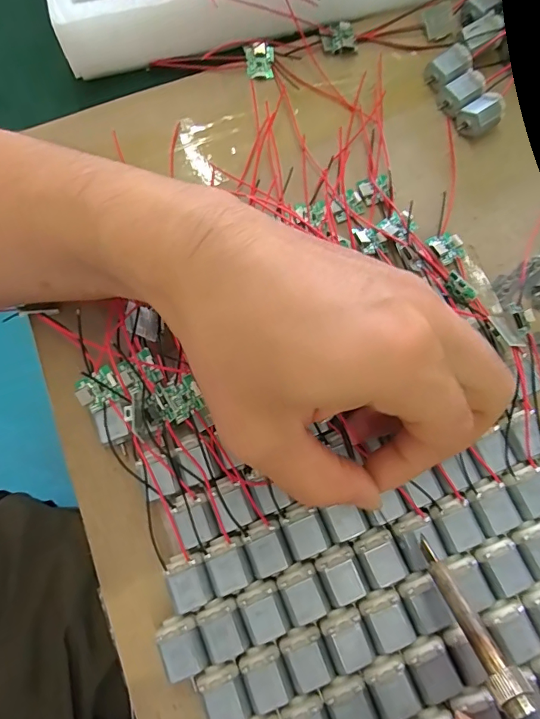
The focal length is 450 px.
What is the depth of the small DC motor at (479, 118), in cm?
27.0
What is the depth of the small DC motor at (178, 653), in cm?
20.3
